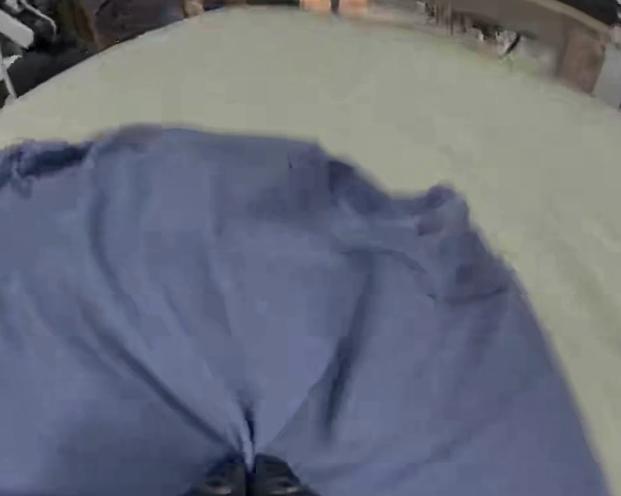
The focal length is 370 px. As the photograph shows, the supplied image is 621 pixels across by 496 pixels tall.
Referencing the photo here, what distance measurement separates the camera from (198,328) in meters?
0.16

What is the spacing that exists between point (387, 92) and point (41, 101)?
410 mm

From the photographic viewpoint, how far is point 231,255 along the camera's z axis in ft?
0.65

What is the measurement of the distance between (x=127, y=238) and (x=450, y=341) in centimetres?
18.3

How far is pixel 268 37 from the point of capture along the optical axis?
55.5 cm

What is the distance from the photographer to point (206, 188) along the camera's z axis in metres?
0.23

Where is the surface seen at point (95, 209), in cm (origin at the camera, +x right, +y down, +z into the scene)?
(-13.4, -2.8, 21.0)

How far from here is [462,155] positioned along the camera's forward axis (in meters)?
0.30

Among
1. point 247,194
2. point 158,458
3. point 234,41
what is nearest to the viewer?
point 158,458

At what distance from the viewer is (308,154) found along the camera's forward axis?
260 mm

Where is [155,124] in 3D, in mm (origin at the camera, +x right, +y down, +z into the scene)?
(-130, -111, 297)

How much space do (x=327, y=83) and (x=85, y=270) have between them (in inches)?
12.64

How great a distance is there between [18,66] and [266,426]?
8.132 feet

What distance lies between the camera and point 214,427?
13.1 centimetres

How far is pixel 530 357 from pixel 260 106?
0.963 ft

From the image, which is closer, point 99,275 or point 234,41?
point 99,275

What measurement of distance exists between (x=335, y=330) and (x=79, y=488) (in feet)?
0.43

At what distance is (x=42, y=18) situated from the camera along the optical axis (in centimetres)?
167.6

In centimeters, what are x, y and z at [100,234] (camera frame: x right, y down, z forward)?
(-12.2, -1.0, 19.6)

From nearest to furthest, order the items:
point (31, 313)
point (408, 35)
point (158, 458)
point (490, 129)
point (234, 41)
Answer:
point (158, 458), point (31, 313), point (490, 129), point (234, 41), point (408, 35)

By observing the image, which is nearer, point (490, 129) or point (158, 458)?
point (158, 458)

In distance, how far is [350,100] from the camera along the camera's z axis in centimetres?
36.0

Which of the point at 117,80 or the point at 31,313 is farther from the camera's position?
the point at 117,80
